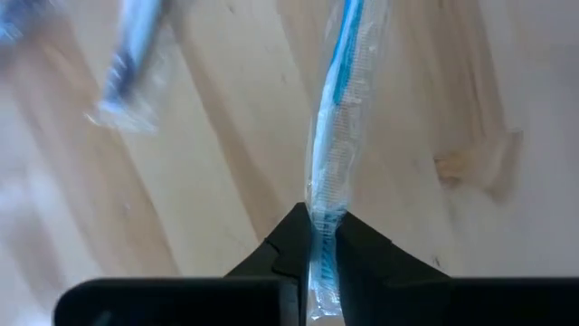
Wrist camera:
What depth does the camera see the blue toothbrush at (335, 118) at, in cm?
Depth: 9.5 cm.
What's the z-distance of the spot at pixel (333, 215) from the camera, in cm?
That's 9.6 cm.
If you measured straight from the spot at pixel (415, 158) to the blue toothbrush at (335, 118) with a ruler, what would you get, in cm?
I'd say 5.7 cm.
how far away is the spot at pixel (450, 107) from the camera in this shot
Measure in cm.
Maybe 12.7 cm.
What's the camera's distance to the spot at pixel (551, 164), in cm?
Close to 12.9 cm.
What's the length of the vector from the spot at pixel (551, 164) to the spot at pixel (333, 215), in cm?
Straight line: 10.9 cm.
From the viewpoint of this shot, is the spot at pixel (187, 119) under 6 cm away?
No
